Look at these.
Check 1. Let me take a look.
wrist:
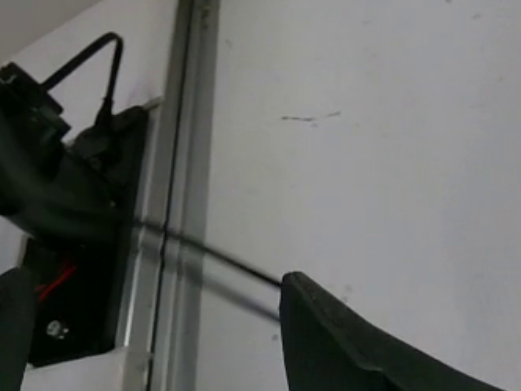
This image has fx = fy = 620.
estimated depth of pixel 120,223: 16 inches.
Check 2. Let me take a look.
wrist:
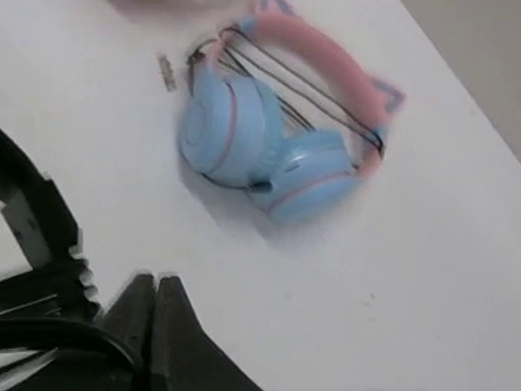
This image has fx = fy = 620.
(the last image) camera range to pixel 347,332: 21 inches.
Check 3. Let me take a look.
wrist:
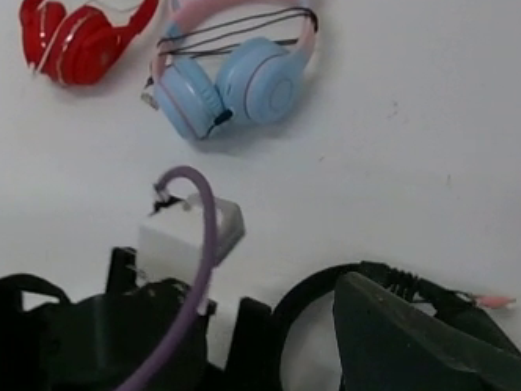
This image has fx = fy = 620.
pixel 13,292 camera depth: 13 inches.
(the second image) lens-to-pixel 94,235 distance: 17 inches.
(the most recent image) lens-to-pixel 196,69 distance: 23 inches.
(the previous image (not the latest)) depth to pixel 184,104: 20 inches.
